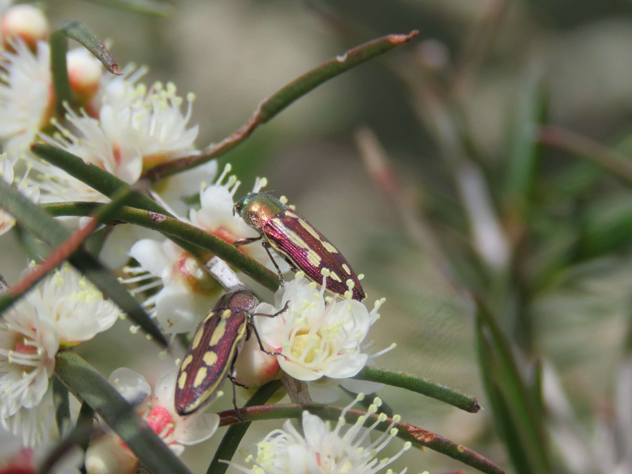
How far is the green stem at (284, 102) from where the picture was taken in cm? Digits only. 5.6
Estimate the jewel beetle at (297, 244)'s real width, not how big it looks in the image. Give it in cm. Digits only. 0.4
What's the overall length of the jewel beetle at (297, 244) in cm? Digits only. 1.2
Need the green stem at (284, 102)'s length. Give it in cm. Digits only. 2.3
